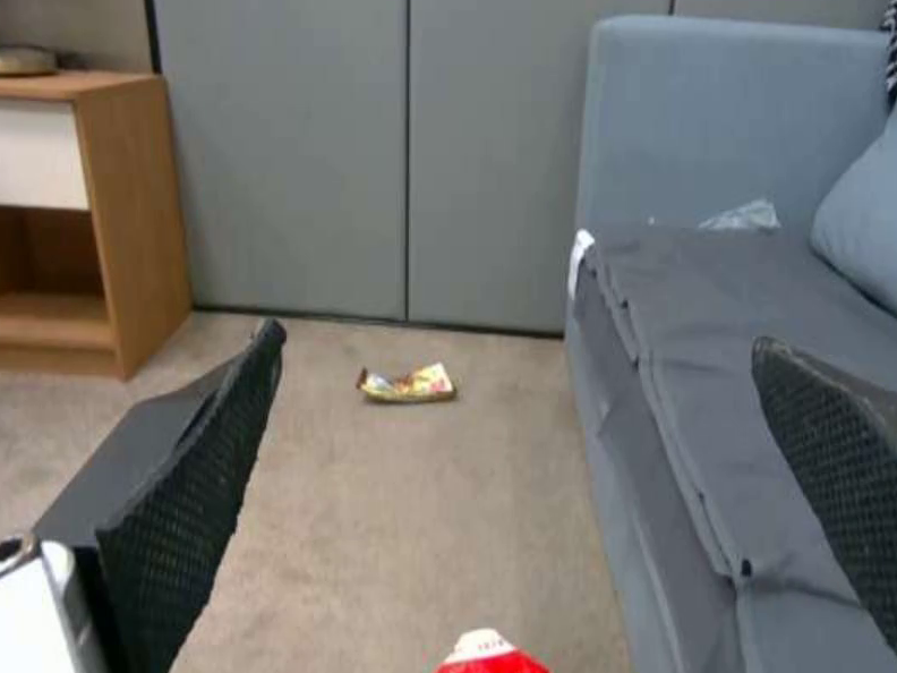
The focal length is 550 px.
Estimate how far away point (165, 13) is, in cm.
119.9
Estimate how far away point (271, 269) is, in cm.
137.9
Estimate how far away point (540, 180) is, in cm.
128.4
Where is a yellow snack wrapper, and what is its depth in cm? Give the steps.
Location: (429, 384)
Edges: (357, 388), (451, 381)
Size in pixels = √((451 − 357)² + (388 − 381)²) = 94 px
True size ≈ 19.0 cm
Distance from the camera = focal length × true size ÷ size in pixels = 550 × 19.0 ÷ 94 = 111.2 cm
